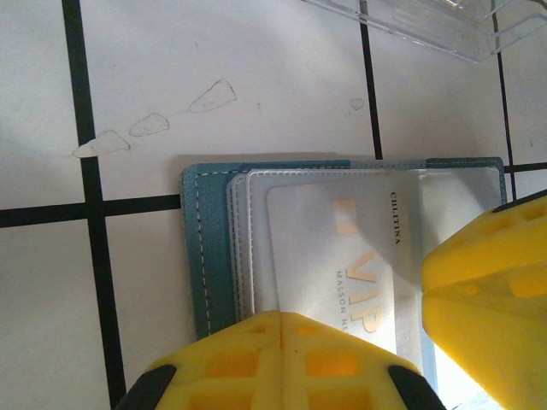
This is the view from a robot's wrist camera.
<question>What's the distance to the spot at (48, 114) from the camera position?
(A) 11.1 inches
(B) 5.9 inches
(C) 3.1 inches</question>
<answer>C</answer>
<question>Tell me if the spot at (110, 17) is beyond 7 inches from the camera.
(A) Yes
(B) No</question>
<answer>B</answer>
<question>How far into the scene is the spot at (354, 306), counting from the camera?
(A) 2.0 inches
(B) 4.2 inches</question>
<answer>B</answer>
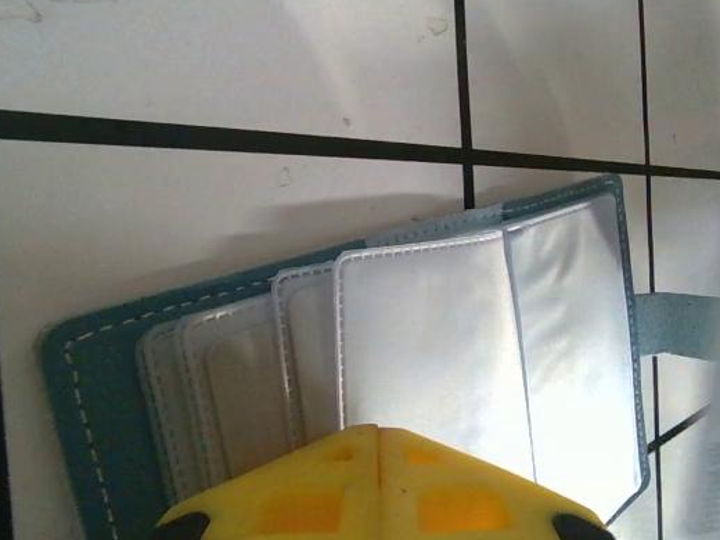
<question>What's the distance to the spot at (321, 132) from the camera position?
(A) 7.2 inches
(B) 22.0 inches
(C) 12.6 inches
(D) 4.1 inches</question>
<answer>D</answer>
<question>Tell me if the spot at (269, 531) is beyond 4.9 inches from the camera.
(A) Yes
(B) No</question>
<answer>B</answer>
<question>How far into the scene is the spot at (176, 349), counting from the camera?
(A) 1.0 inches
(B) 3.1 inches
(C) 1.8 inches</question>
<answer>B</answer>
